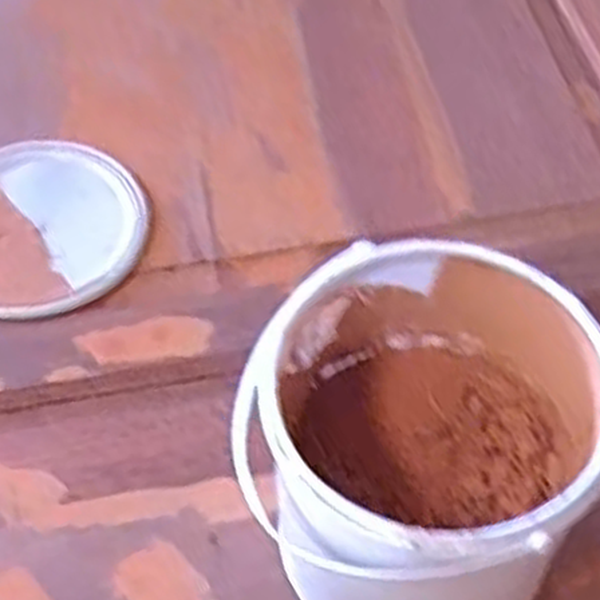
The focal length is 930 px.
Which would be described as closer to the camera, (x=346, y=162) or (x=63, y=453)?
(x=63, y=453)

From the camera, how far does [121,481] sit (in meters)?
0.640

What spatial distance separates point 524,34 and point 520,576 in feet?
1.902

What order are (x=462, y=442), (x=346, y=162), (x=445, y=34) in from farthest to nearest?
(x=445, y=34), (x=346, y=162), (x=462, y=442)

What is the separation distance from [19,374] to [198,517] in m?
0.177

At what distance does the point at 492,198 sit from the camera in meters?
0.803

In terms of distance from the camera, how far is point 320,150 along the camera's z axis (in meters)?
0.832

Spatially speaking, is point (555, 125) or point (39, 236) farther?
point (555, 125)

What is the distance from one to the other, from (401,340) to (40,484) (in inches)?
10.48

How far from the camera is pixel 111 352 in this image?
27.36 inches

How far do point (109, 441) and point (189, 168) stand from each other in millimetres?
264

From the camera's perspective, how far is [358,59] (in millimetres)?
904

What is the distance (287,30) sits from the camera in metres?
0.912

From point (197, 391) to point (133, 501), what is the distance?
9.3cm

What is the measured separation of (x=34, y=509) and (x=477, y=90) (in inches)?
21.87

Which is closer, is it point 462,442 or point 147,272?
point 462,442

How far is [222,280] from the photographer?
0.743 metres

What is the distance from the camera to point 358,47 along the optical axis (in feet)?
3.000

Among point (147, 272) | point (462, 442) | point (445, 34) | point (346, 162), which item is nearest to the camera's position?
point (462, 442)

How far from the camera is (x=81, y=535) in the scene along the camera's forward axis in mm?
620

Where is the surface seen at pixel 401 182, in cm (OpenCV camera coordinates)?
(8.8, -10.1, 81.6)

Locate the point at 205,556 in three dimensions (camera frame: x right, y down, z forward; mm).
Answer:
(-62, 168, 605)

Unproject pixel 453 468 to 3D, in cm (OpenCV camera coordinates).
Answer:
(9.0, 9.9, 53.9)
